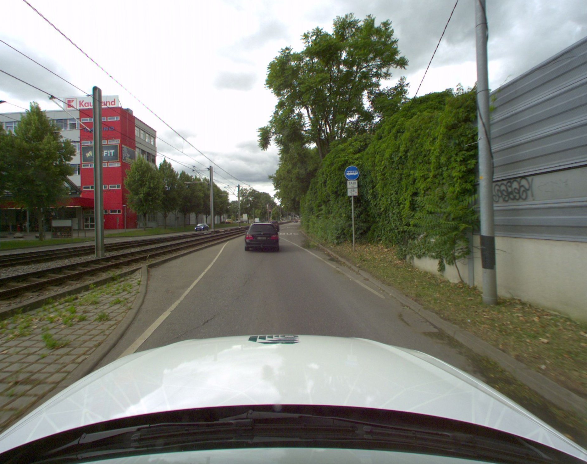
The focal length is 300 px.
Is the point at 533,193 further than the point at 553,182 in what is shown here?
Yes

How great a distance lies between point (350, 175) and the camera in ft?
42.3

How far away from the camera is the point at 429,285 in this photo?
6.62m

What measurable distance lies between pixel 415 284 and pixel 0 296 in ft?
27.3

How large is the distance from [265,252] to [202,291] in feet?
28.0

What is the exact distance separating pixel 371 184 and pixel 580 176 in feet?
26.2

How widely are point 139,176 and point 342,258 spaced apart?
4442cm

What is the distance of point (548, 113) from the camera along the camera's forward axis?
4504 millimetres

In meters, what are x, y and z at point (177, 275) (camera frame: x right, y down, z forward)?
(-3.30, 1.22, 8.43)

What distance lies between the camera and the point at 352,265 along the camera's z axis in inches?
395

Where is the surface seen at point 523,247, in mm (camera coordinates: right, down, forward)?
(3541, 229, 5075)

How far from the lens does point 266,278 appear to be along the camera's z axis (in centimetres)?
827

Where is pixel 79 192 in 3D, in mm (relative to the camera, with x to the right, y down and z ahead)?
(-35699, -6359, 47632)

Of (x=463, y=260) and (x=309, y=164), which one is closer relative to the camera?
(x=463, y=260)

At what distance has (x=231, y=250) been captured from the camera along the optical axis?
15.4 metres

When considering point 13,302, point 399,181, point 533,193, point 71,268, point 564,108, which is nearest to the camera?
point 564,108

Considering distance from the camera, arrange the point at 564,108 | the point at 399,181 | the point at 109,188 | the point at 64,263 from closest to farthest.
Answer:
the point at 564,108, the point at 399,181, the point at 64,263, the point at 109,188

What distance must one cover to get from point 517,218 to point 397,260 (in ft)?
15.0

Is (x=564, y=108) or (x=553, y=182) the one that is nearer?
(x=564, y=108)

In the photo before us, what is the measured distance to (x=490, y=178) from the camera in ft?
17.0

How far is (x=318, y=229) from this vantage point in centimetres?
2244

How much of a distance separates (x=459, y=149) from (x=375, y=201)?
6267 millimetres

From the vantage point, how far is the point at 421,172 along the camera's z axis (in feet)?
24.1
